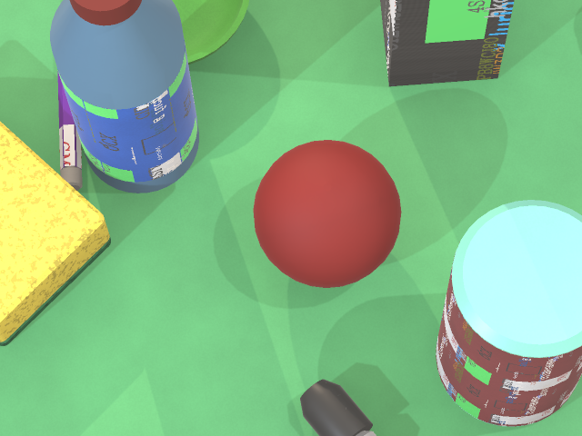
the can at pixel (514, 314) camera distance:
0.741 m
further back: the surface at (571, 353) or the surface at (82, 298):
the surface at (82, 298)
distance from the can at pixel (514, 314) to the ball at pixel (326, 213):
0.113 m
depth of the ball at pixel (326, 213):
0.818 m
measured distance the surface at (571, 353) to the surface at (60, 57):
0.242 m
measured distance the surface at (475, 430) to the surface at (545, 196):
0.118 m
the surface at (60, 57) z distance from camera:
0.784 m
